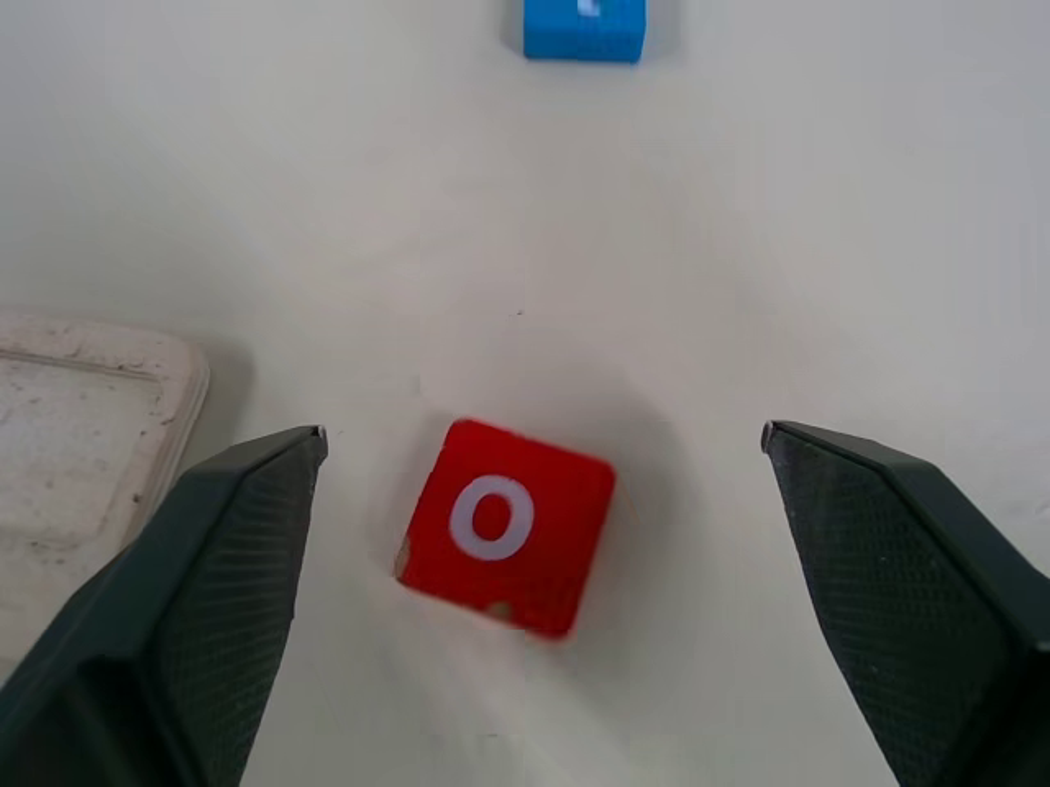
What's the depth to the red block seen at (512,507), in mm? Reply in plain English.
In this image, the depth of the red block seen at (512,507) is roughly 117 mm.
The red block seen at (512,507) less wide than 70 mm? (Y/N)
Y
i need the depth for the blue block seen at (563,28)
I need it in mm. Reply in plain English.
As far as I can tell, the blue block seen at (563,28) is 168 mm from the camera.
